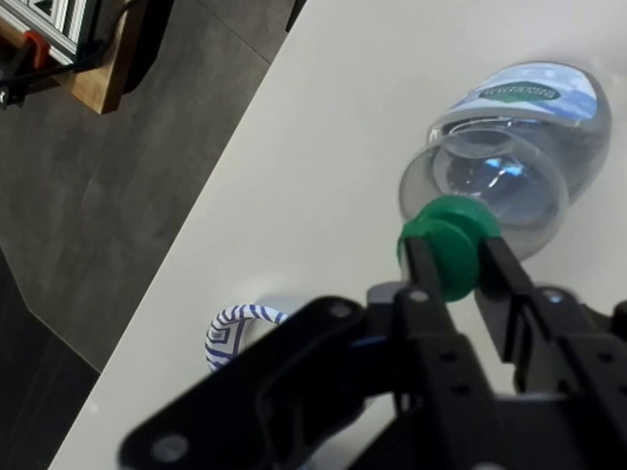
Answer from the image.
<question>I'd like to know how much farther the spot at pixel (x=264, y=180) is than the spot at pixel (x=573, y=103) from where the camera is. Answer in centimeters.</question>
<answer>23.8 centimeters</answer>
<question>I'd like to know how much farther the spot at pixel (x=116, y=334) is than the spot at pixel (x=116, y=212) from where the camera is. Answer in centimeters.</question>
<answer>32.0 centimeters</answer>
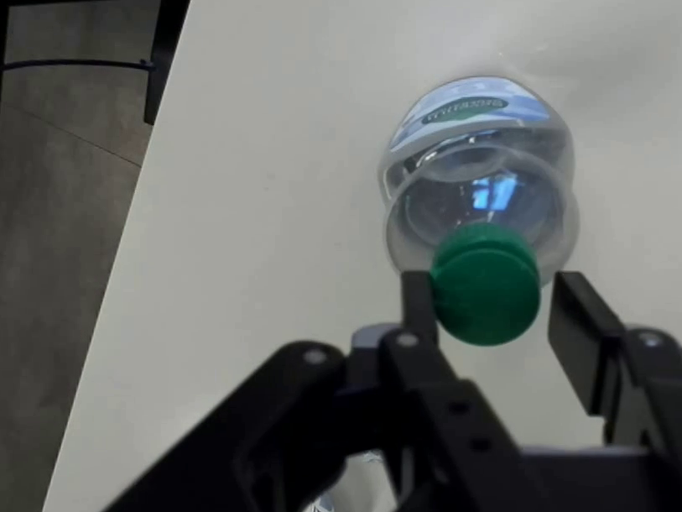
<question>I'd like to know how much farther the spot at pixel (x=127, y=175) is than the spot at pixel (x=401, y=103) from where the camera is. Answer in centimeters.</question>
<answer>104.9 centimeters</answer>
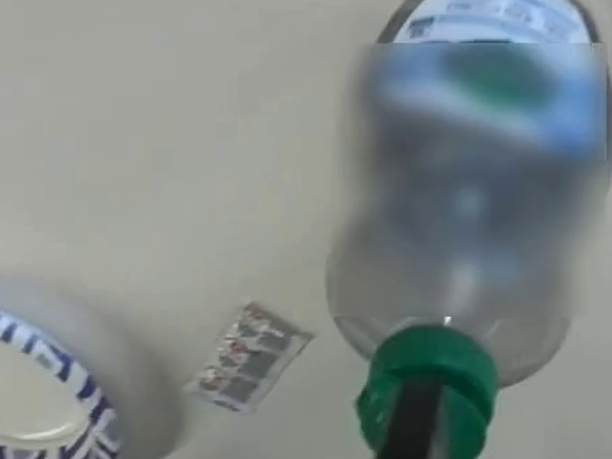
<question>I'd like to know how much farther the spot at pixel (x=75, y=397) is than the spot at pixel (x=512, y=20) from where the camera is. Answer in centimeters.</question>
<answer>24.4 centimeters</answer>
